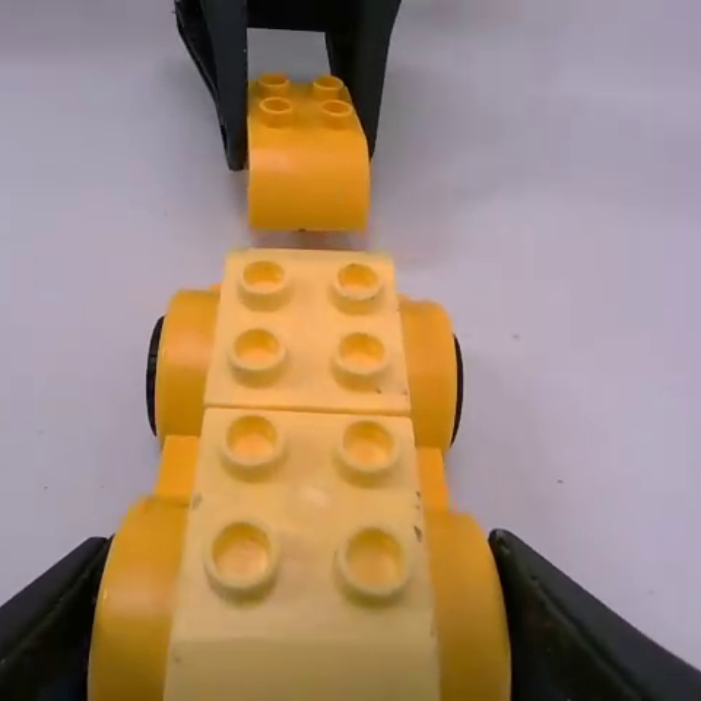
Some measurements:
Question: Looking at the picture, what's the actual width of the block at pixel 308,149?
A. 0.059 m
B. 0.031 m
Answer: B. 0.031 m

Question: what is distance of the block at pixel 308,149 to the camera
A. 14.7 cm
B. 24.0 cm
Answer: A. 14.7 cm

